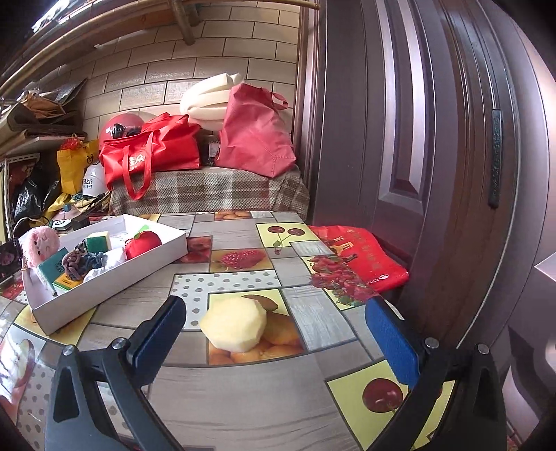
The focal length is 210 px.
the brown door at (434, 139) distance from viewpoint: 384 mm
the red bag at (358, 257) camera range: 611 mm
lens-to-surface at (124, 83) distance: 712 mm
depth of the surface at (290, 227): 525 mm
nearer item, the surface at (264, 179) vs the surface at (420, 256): The surface at (420, 256)
